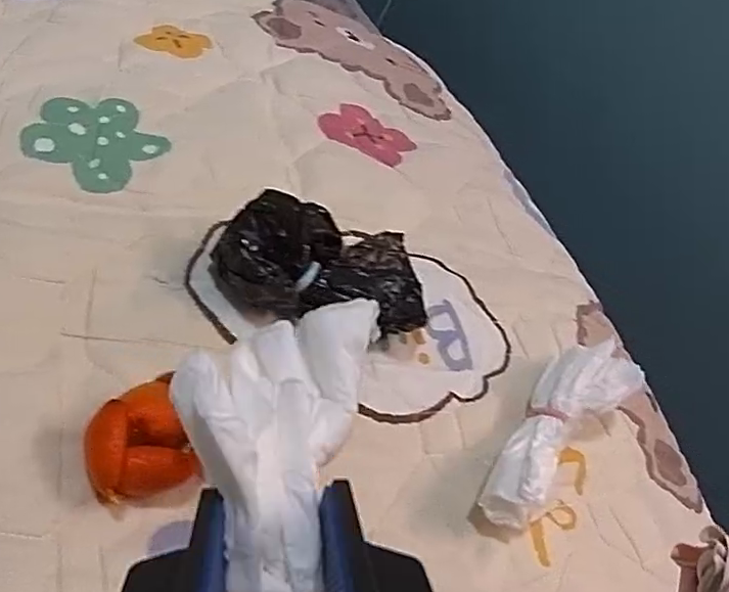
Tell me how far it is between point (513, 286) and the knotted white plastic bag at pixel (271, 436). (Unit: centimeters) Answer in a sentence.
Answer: Point (513, 286) and the knotted white plastic bag at pixel (271, 436) are 35.6 cm apart.
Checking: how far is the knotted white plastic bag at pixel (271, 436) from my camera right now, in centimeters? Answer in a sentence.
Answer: The distance between the camera and the knotted white plastic bag at pixel (271, 436) comes out to 11.6 cm.
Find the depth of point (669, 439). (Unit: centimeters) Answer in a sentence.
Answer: The picture puts point (669, 439) at a depth of 42.1 cm.
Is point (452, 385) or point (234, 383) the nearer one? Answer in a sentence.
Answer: In the depth comparison of point (452, 385) and point (234, 383), the closer one is point (234, 383).
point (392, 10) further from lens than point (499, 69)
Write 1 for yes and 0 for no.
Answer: 1
